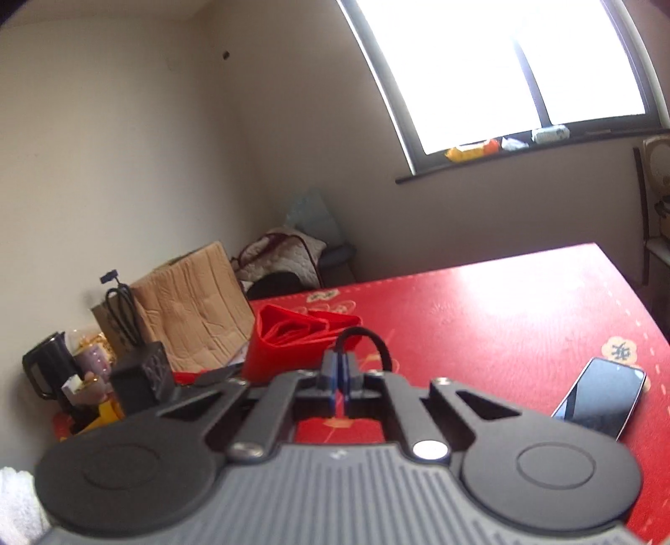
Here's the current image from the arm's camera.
[request] The surface at [368, 472] is less than 10 cm from camera, true? Write 1 for yes and 0 for no.
[reply] 1
[request] Estimate the distance between the camera and the surface at [335, 179]. Tell me briefly.
[reply] Approximately 153.8 cm.
[request] Need the closer of the surface at [300, 228] and the surface at [503, 190] to the camera. Tell me briefly.
[reply] The closer one is the surface at [503, 190].
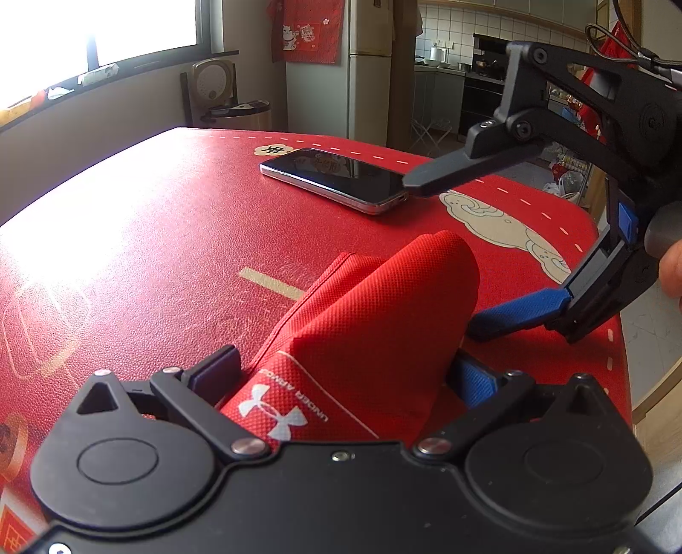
[request] The surface at [122, 186] is less than 19 cm from camera, true? Write 1 for yes and 0 for no.
[reply] 0
[request] Estimate the distance between the camera and the surface at [361, 89]. Tell me briefly.
[reply] Approximately 153.4 cm.
[request] Need the closer of the surface at [432, 91] and the surface at [363, 304] to the camera. Tell me briefly.
[reply] The closer one is the surface at [363, 304].
